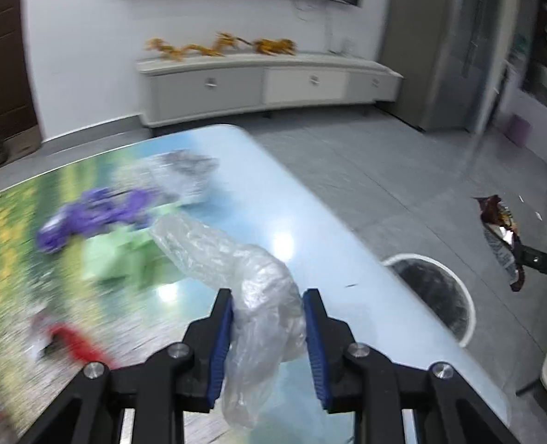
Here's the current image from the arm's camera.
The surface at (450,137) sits 2.03m from the camera.
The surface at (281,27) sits 1.48m from the camera.
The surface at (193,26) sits 1.24m from the camera.
